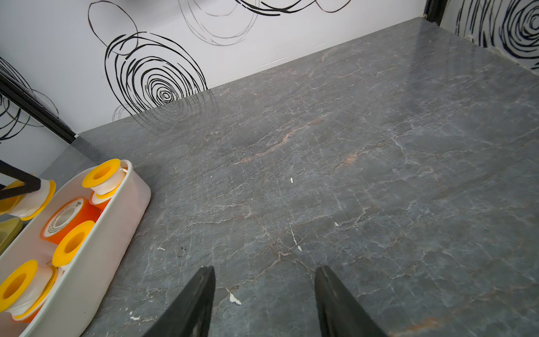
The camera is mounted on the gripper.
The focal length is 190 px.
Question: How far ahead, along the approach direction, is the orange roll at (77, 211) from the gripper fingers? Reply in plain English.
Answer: The remaining forward travel before the fingers are even with the orange roll at (77, 211) is 16.6 centimetres.

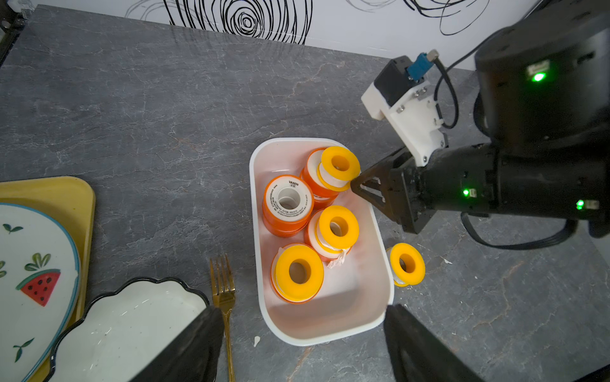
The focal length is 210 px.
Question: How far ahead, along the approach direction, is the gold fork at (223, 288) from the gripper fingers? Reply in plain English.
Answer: The remaining forward travel before the fingers are even with the gold fork at (223, 288) is 13.0 centimetres.

